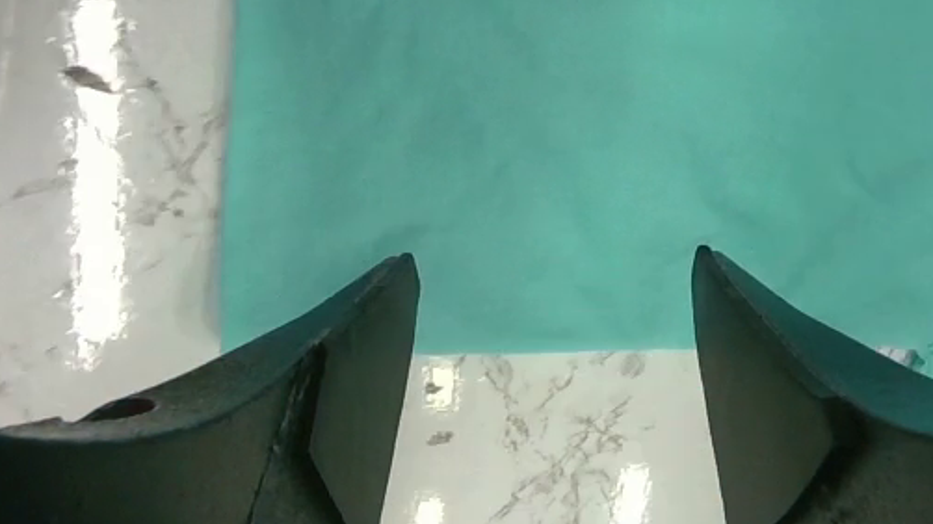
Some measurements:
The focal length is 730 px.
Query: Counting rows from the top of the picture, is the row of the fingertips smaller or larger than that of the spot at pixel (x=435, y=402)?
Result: The row number is smaller for the fingertips.
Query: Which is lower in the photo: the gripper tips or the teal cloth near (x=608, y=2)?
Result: The gripper tips are lower in the photo.
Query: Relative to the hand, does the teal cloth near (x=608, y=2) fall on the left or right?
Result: Confirmed: right.
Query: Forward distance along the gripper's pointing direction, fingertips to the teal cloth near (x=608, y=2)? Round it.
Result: That'd be 16 centimeters.
